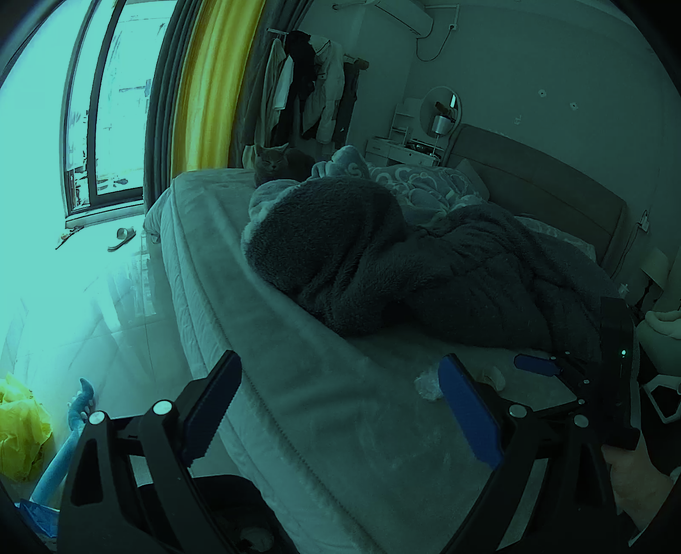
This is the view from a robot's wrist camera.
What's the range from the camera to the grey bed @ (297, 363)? about 28 cm
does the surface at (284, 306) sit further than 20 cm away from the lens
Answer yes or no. yes
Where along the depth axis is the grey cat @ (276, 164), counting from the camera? about 75 cm
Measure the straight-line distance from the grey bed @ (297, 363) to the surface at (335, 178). about 25 cm
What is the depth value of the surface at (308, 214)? about 30 cm
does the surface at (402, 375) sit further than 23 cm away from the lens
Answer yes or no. yes
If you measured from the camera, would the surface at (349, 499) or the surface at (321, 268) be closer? the surface at (349, 499)
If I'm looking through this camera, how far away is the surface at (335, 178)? about 34 cm
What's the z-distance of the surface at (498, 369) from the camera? about 30 cm
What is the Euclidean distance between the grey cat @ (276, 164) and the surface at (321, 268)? about 57 cm
